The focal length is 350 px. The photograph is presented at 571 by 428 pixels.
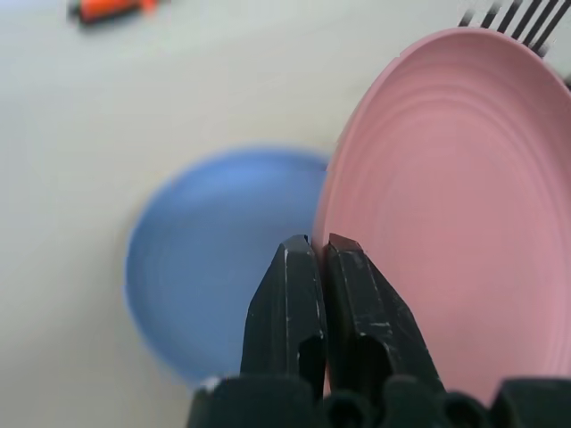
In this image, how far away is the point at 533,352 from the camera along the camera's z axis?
0.17 metres

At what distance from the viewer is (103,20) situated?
0.39 metres

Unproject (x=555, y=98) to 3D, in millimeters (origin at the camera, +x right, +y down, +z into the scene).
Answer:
(130, -56, 169)

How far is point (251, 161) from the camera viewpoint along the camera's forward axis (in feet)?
0.91

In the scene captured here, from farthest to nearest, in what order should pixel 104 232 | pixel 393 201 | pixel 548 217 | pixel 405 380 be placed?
pixel 104 232 > pixel 548 217 > pixel 393 201 > pixel 405 380

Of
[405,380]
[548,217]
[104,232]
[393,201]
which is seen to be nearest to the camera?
[405,380]

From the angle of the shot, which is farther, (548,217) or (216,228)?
(216,228)

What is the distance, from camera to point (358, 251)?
0.08 meters

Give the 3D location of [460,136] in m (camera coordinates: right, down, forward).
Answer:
(0.081, -0.036, 0.161)

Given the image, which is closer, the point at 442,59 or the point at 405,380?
the point at 405,380

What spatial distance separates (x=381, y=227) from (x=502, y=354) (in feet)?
0.29

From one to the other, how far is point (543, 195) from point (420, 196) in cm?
8.9

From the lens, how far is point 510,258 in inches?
6.75

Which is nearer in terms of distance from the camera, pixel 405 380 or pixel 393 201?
pixel 405 380

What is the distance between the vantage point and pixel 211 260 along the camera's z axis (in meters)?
0.23

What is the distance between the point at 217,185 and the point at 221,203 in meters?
0.02

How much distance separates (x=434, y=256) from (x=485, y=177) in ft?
0.18

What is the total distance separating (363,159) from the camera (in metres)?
0.13

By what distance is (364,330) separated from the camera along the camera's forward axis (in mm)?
64

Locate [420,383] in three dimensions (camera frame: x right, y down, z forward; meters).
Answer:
(0.022, 0.027, 0.056)

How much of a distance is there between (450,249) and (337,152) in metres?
0.07

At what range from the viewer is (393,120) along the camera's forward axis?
0.14 m

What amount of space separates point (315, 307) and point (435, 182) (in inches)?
4.21
